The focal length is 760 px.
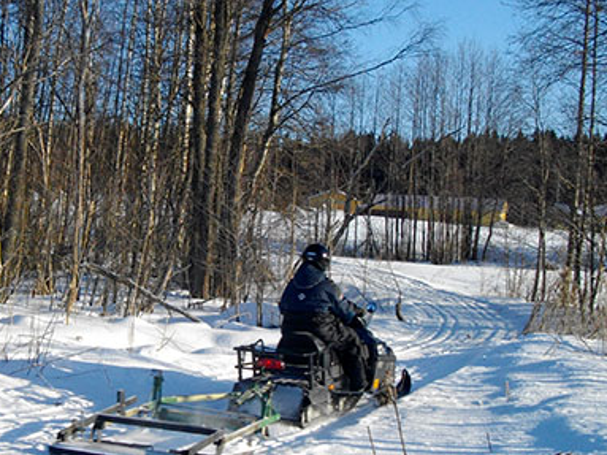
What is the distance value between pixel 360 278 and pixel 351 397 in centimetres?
1570

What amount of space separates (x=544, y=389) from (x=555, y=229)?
1117 cm

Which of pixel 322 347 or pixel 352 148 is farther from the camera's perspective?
pixel 352 148

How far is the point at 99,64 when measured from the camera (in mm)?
17015

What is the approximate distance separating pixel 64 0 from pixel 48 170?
2919mm

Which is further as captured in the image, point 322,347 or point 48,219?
point 48,219

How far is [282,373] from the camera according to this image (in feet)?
25.1

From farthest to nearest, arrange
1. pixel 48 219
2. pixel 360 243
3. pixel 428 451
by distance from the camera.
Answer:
pixel 360 243 → pixel 48 219 → pixel 428 451

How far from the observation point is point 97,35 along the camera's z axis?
53.0 ft

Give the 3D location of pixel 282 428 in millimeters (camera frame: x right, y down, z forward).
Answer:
(-195, 1919, 7166)

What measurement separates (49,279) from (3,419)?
225 inches

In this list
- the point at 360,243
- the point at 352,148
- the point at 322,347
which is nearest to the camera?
the point at 322,347

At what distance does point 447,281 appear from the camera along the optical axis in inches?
1234

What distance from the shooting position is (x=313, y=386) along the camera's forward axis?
292 inches

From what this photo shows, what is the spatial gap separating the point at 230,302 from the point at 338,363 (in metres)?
7.60

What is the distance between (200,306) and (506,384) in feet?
24.5

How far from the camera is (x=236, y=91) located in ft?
66.8

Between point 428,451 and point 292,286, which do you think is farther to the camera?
point 292,286

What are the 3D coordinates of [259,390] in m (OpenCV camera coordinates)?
(-0.41, 1.51, 6.96)

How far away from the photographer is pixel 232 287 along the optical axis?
1578cm

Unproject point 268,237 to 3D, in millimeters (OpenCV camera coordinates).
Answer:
(-785, 222, 16732)

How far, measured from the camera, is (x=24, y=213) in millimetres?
12188

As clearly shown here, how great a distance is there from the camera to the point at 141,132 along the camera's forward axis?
1796cm
